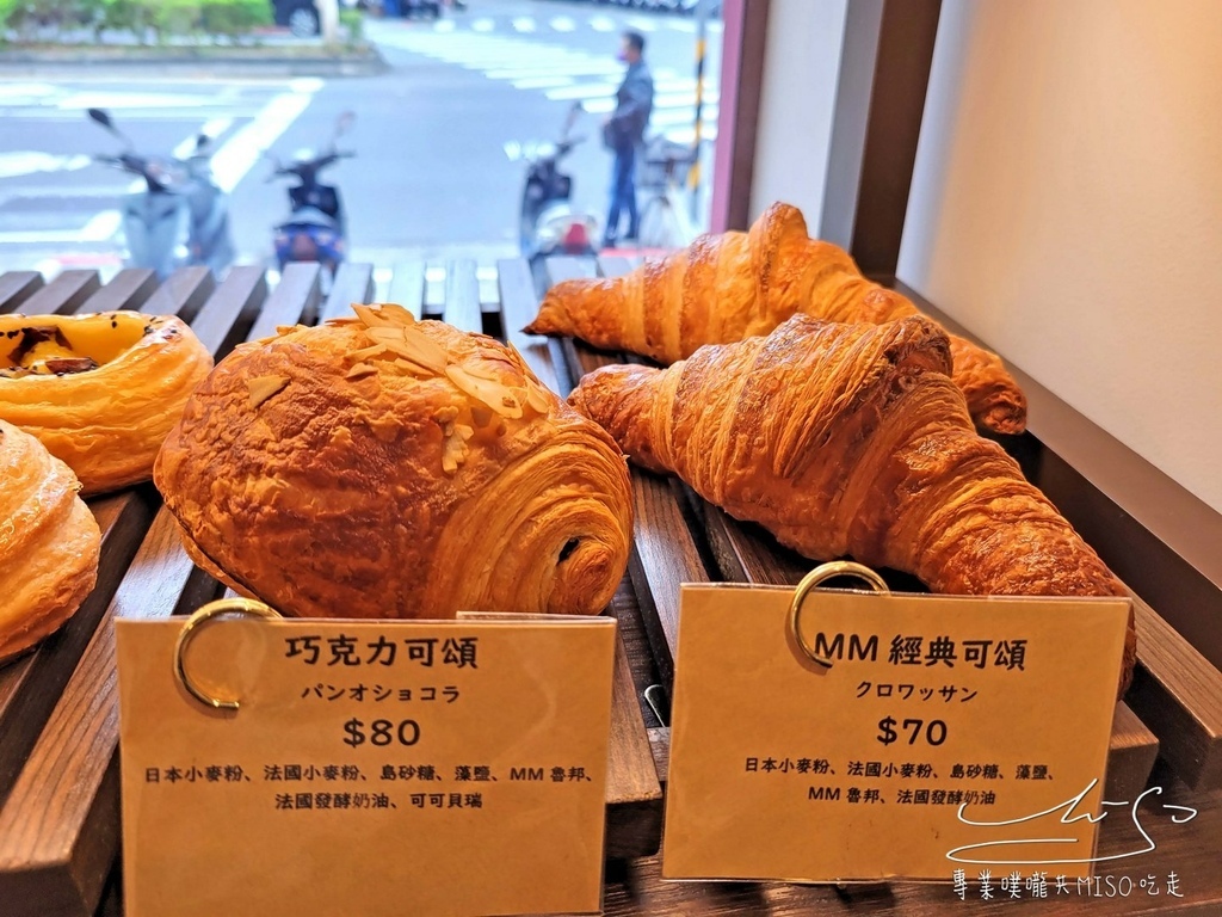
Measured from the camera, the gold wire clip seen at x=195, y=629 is 24 centimeters away.
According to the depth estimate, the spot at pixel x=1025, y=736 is 27 centimeters from the camera.
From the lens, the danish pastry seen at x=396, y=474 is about 30 centimeters away.
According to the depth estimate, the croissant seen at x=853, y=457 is 34 centimeters from the camera.
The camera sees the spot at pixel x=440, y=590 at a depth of 30 centimeters.
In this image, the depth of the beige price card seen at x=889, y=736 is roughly 26 centimeters.
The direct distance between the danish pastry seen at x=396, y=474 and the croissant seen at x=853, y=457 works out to 13 centimeters.
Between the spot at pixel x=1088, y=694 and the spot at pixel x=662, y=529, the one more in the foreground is the spot at pixel x=1088, y=694.
